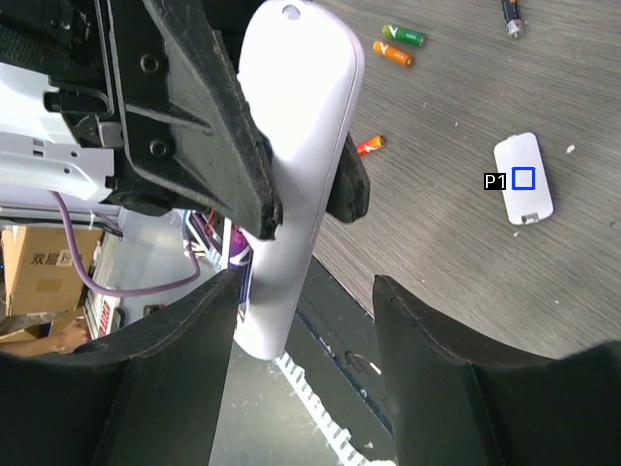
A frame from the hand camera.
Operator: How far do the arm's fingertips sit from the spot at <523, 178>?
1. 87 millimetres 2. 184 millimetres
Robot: 2
